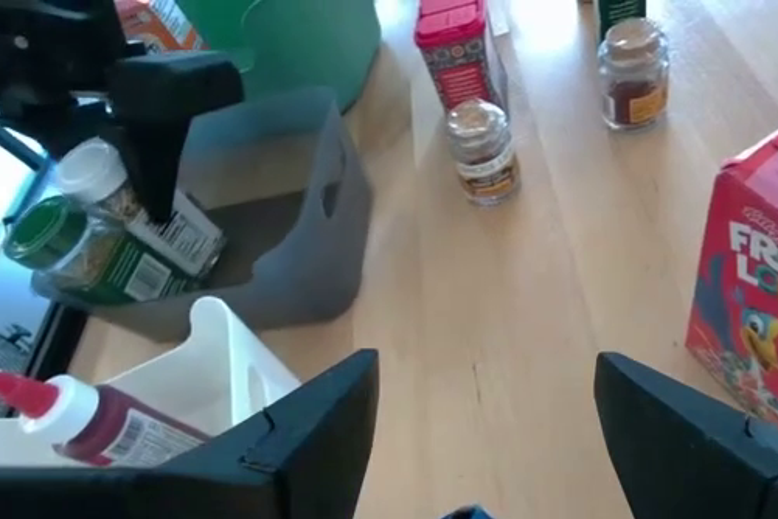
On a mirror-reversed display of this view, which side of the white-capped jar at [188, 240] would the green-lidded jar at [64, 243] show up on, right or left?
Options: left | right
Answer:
right
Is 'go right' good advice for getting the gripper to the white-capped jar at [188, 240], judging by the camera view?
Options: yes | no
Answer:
no
